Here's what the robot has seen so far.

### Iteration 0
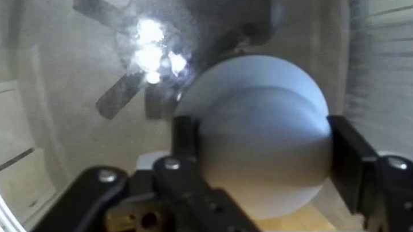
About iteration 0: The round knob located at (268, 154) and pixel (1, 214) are 5.3 inches apart.

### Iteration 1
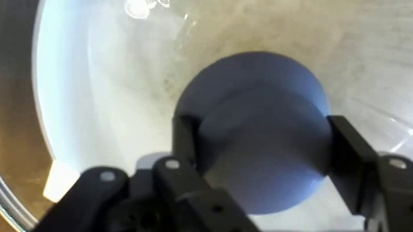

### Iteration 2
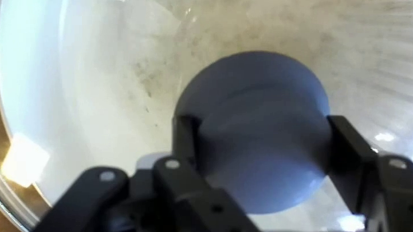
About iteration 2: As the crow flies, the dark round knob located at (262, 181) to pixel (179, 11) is 5.4 inches.
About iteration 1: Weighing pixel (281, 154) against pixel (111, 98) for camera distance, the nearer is pixel (281, 154).
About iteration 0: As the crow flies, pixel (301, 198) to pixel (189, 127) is 1.9 inches.
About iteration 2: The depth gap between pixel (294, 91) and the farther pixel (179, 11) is 3.9 inches.
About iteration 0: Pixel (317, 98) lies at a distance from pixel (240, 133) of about 1.3 inches.
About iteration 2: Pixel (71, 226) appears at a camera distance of 3.7 inches.
